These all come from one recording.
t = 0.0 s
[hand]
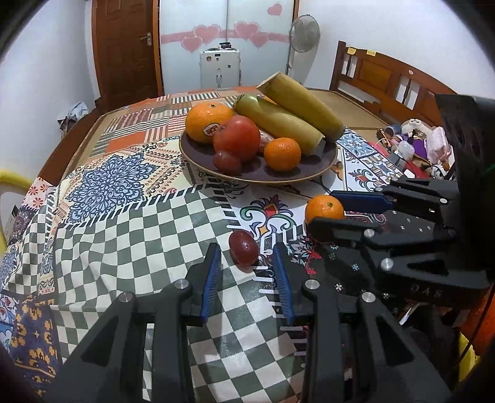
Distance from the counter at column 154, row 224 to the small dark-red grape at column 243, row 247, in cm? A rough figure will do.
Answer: Straight line: 9 cm.
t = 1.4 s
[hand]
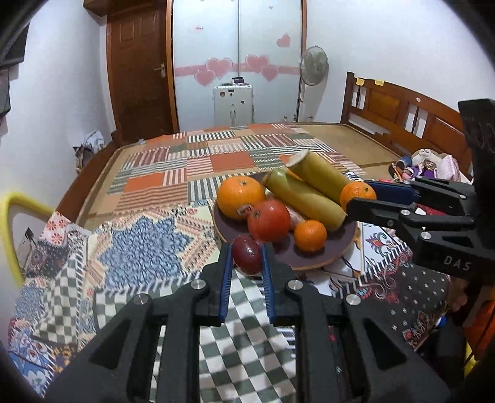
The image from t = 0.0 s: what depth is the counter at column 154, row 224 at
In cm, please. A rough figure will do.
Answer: Somewhere near 16 cm.
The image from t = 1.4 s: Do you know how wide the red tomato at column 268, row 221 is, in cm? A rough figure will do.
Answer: That'd be about 5 cm.
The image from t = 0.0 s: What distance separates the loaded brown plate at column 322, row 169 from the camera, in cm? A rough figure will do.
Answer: It's about 18 cm away.
